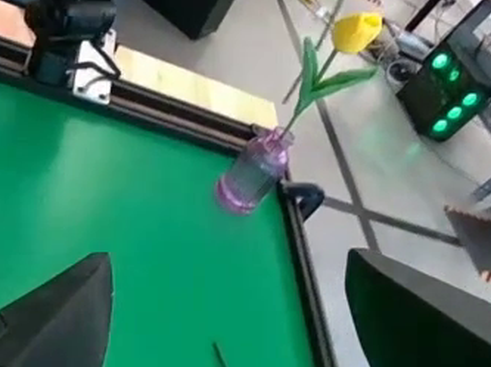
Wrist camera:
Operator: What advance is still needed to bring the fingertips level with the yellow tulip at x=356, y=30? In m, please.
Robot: 0.351
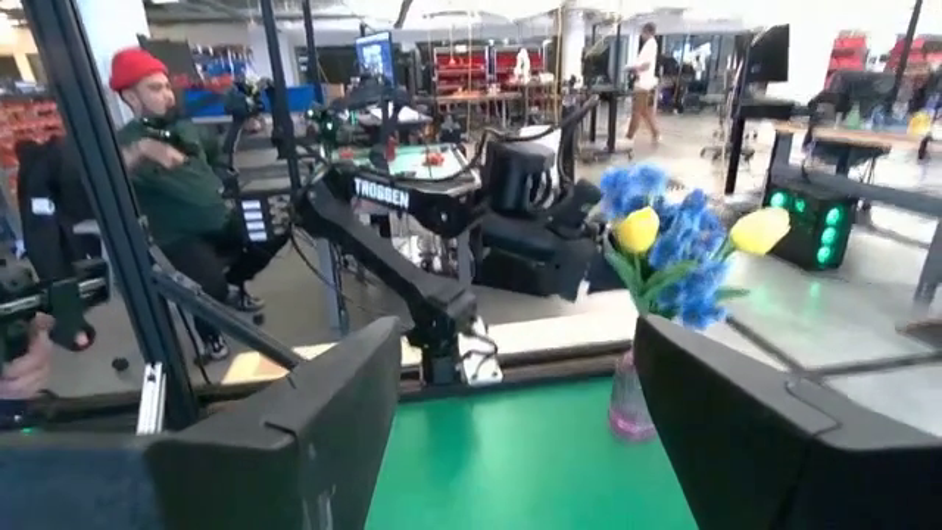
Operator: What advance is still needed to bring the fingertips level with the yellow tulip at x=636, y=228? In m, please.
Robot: 0.334
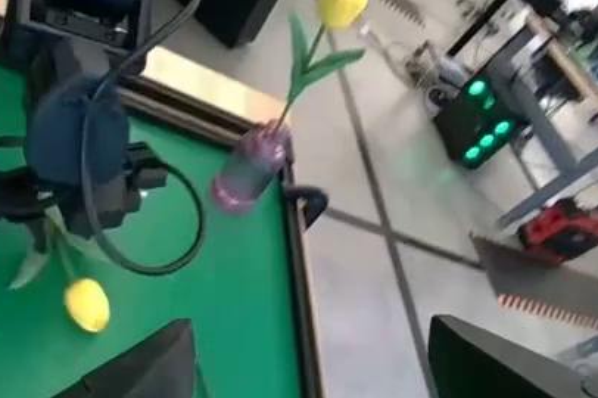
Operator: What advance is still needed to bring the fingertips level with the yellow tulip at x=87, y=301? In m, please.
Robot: 0.294
